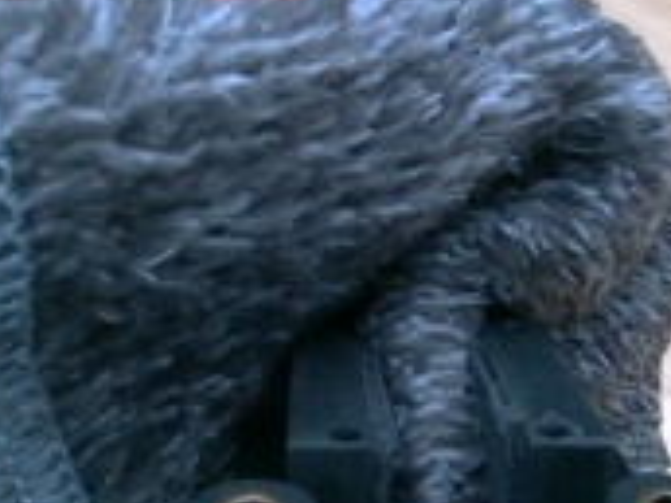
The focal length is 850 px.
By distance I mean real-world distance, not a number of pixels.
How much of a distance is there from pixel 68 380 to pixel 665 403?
197 mm

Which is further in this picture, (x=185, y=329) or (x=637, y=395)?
(x=637, y=395)

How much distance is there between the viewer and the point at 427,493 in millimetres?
81

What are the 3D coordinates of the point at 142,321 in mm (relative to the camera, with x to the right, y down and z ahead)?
(-18, 7, 80)

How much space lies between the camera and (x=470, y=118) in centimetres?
8.7

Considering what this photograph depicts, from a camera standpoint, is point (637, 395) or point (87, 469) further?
point (637, 395)

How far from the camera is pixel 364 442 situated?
2.87 inches

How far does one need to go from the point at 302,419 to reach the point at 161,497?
20 millimetres

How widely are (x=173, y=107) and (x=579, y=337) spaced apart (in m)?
0.054

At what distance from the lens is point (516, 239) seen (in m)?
0.091

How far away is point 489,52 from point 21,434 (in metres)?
0.060

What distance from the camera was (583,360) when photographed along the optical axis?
10.0 centimetres

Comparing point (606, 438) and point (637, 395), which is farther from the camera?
point (637, 395)

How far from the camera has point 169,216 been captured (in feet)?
0.254

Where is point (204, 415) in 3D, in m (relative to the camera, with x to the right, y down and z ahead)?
(-0.013, 0.017, 0.086)

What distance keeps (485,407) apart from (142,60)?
0.045m

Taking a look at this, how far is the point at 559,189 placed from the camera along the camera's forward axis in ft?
0.304

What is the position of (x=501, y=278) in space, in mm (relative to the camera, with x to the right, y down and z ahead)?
(18, 3, 92)

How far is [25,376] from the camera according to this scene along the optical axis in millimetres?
77

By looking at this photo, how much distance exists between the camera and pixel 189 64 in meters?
0.077
